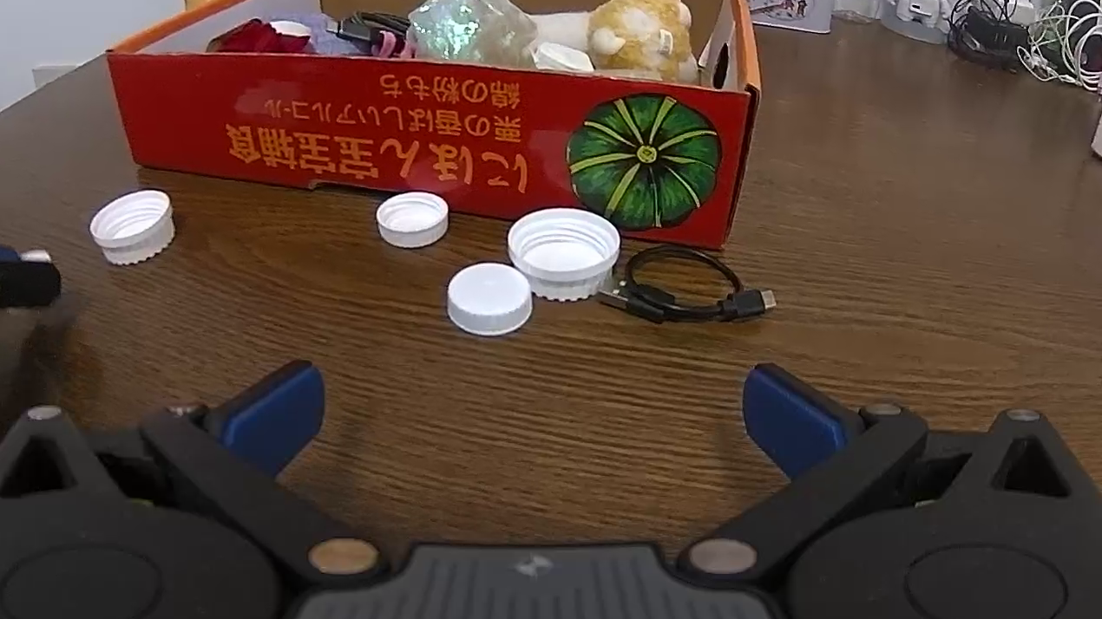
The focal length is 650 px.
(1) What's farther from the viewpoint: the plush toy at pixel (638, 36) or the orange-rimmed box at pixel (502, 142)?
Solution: The plush toy
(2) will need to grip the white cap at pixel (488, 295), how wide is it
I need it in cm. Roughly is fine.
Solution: Approximately 3 cm
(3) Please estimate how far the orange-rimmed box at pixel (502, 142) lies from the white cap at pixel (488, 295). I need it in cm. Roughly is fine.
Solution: Approximately 7 cm
